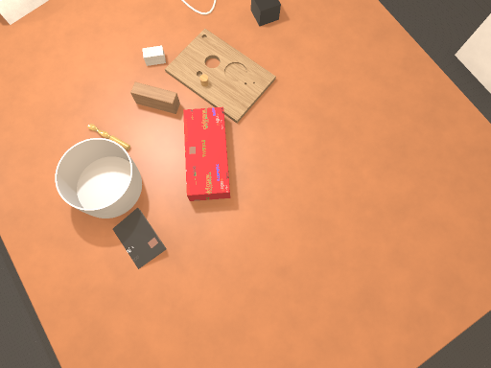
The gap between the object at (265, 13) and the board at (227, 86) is 8.9cm.
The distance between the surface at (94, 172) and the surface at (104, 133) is 8.4cm.
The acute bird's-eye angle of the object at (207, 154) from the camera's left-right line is 85°.
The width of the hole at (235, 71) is 5.0cm.
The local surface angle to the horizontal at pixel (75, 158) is 89°.
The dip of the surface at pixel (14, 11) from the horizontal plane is 90°.
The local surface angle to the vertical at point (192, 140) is 90°.
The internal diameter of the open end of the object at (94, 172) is 13.4cm.
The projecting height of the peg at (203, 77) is 2.1cm.
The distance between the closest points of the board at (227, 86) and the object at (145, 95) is 4.0cm.
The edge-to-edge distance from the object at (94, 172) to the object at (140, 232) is 1.2cm.
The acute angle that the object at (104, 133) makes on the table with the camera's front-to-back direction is 62°.
